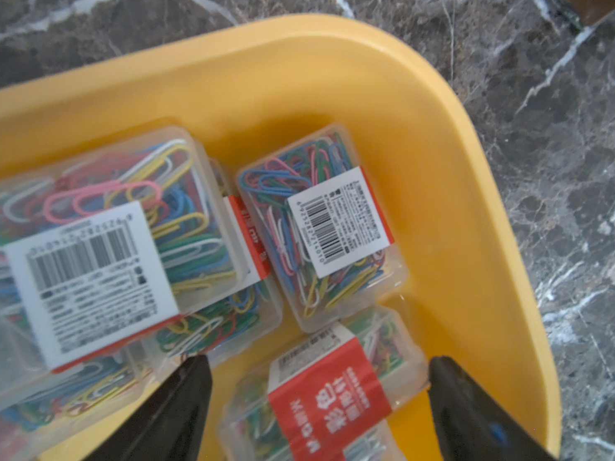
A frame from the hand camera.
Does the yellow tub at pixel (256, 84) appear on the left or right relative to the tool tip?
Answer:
Left.
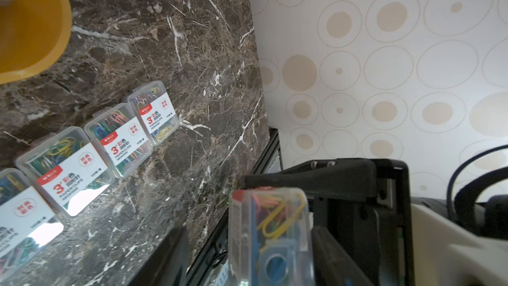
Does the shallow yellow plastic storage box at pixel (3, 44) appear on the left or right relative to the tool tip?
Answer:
Left.
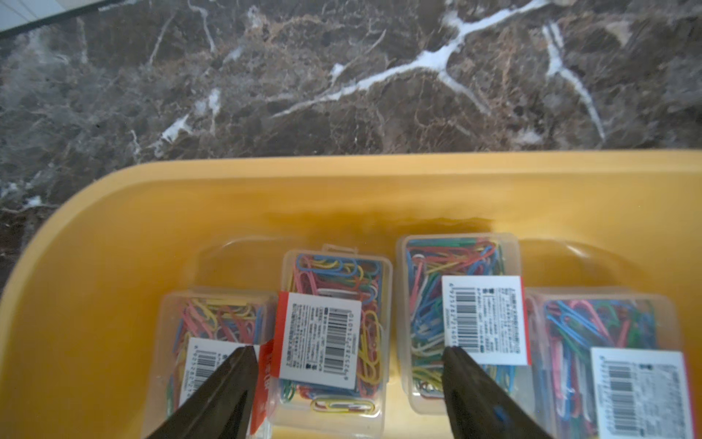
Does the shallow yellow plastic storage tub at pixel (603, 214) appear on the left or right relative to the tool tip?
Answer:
Right.
